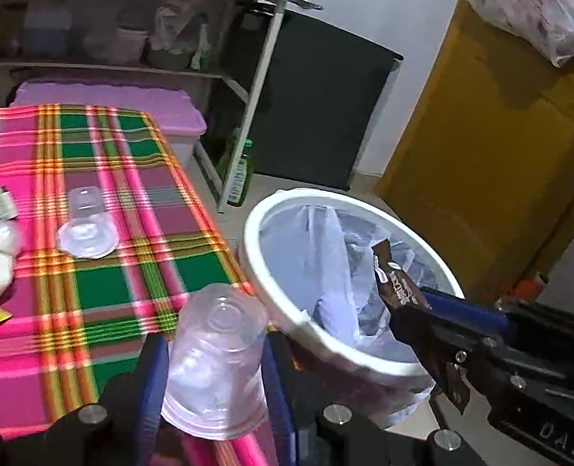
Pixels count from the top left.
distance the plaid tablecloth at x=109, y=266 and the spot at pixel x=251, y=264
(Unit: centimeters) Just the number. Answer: 10.7
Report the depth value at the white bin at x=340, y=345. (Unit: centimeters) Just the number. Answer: 25.2
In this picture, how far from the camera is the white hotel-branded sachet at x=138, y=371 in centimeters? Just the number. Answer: Not in the image.
